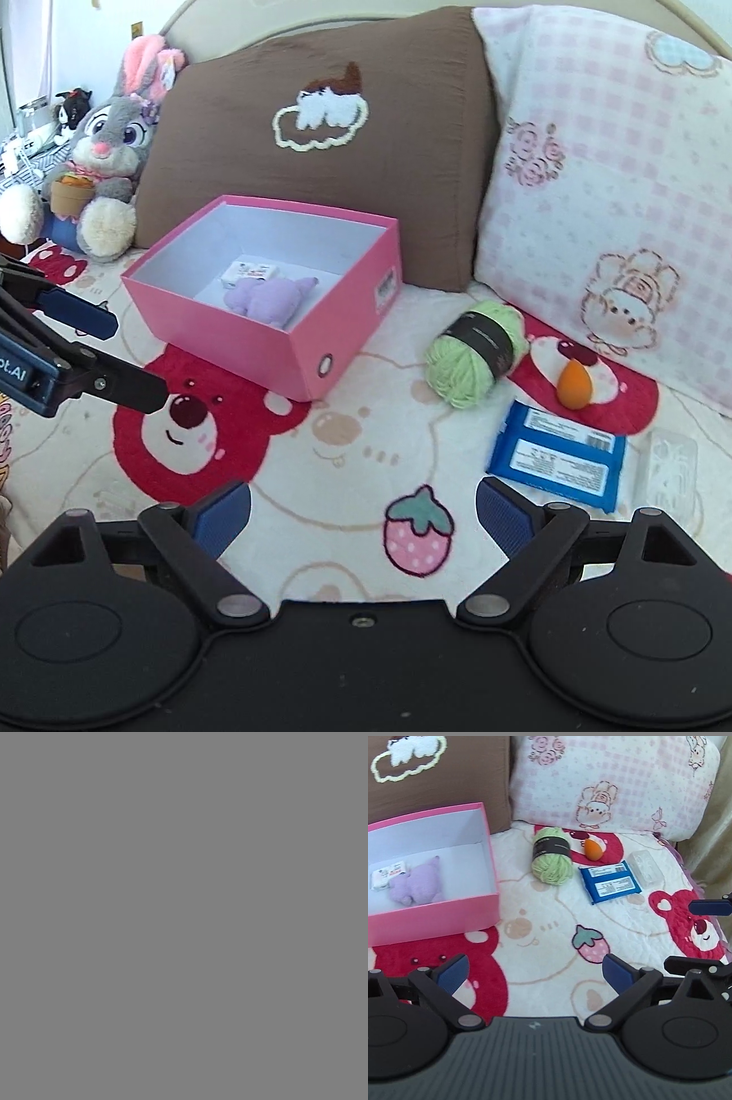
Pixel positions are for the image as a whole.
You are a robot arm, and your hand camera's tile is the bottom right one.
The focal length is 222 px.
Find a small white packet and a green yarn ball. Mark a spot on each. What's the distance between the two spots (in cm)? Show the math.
Small white packet: at (388, 871), depth ≈ 37.1 cm
Green yarn ball: at (552, 856), depth ≈ 38.8 cm
Difference across the image ≈ 32.5 cm
Depth difference = 38.8 − 37.1 = 1.7 cm
Total distance = √(difference across the image² + depth difference²) = √(32.5² + 1.7²) = 32.5 cm
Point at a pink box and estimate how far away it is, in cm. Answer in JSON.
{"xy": [418, 919], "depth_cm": 28.2}
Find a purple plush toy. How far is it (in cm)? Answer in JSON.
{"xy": [418, 883], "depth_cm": 35.2}
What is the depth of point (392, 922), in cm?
26.9
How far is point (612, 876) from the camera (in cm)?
44.0
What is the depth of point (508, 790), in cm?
42.7
